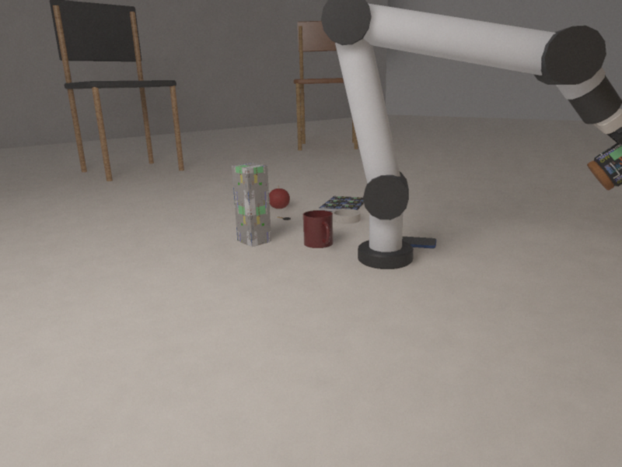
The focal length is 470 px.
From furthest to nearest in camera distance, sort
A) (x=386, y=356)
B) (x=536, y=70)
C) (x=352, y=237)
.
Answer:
(x=352, y=237)
(x=536, y=70)
(x=386, y=356)

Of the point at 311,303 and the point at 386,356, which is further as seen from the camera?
the point at 311,303

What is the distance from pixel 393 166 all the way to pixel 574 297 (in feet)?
1.487

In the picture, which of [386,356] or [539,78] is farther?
[539,78]

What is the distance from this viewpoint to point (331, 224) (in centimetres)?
124.5

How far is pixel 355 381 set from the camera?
67.8cm

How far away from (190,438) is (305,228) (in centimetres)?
73.2

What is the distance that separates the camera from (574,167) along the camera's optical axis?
7.494 feet

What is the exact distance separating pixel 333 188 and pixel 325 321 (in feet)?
3.801

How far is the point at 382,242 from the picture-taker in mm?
1095

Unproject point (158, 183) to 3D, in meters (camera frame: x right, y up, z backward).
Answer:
(-0.708, 0.234, -2.173)

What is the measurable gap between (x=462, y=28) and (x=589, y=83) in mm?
260

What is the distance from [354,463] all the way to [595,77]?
0.812 m

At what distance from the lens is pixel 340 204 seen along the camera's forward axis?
1.655m

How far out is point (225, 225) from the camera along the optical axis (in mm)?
1474

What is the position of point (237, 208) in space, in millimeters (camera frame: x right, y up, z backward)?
(-201, 69, -1278)

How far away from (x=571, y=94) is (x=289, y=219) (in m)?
0.867

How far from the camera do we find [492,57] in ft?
2.982

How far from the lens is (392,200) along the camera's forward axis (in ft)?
3.426

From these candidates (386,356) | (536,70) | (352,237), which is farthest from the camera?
(352,237)

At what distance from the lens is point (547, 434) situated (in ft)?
1.861

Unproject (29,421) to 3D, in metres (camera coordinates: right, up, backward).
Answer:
(-0.370, -0.247, -0.614)

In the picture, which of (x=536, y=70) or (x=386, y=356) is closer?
(x=386, y=356)
